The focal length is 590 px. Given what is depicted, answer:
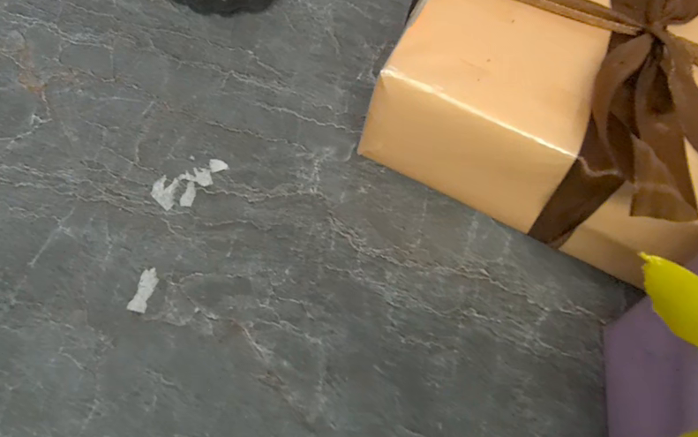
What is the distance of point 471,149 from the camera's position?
0.262m

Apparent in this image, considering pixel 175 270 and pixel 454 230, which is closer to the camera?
pixel 175 270

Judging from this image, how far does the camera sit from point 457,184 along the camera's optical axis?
28.3 centimetres

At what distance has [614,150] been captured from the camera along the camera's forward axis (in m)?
0.240

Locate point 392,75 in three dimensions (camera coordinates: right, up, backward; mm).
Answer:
(16, 55, -250)

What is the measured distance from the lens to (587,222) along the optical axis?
0.268 metres

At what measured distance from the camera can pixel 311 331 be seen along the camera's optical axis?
25.9 centimetres

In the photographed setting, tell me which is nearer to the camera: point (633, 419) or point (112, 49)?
point (633, 419)

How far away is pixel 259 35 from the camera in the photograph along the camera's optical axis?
1.064 feet

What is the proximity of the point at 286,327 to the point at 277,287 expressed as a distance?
0.018m

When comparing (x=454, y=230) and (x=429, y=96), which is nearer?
(x=429, y=96)

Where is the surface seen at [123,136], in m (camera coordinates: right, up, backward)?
(-0.113, 0.039, -0.282)

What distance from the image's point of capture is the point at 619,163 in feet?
0.783

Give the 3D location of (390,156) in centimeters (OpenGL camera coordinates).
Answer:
(1.7, 2.8, -28.9)

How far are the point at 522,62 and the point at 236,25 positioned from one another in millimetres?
153

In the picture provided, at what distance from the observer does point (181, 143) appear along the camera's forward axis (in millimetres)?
287

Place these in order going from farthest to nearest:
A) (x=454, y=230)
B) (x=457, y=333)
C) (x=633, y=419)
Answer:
(x=454, y=230) → (x=457, y=333) → (x=633, y=419)

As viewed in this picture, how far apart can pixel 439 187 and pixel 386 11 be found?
11.3cm

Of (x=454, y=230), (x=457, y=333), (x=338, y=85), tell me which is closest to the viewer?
(x=457, y=333)

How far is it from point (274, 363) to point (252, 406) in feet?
0.063

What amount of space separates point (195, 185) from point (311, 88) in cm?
8.2

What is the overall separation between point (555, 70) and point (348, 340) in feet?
0.439

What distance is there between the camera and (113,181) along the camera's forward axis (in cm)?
27.1
